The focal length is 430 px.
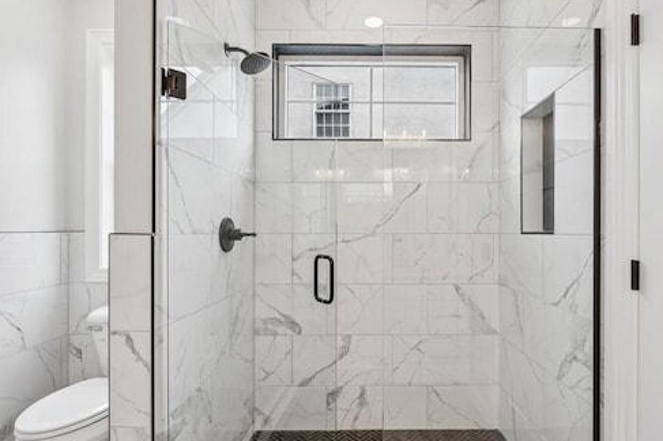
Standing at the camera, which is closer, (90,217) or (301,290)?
(301,290)

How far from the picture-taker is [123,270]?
60.2 inches

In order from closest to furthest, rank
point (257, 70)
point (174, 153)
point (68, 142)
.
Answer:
1. point (174, 153)
2. point (257, 70)
3. point (68, 142)

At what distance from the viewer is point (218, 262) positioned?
1.87 metres

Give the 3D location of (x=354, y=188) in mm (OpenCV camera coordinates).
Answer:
(117, -151, 2069)

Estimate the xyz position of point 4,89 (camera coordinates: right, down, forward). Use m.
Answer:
(-1.56, -0.63, 2.25)

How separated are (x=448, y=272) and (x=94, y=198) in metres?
2.10

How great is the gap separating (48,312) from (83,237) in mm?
438

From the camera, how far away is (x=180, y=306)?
1.65 metres

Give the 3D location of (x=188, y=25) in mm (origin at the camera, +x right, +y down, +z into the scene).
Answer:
(-539, -746, 1731)

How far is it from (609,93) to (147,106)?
153 centimetres

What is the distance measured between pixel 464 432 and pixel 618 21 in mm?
1583

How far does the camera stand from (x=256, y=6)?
8.93ft

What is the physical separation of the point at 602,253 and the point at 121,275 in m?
1.63

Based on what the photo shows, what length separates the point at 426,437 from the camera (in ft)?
5.52

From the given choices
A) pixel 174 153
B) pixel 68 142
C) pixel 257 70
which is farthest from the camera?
pixel 68 142

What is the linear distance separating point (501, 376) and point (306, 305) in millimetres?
925

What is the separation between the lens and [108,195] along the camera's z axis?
8.83 feet

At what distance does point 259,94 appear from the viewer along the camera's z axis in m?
2.04

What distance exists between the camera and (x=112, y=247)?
1535 millimetres

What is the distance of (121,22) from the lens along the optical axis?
1.53 m

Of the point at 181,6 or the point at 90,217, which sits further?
the point at 90,217
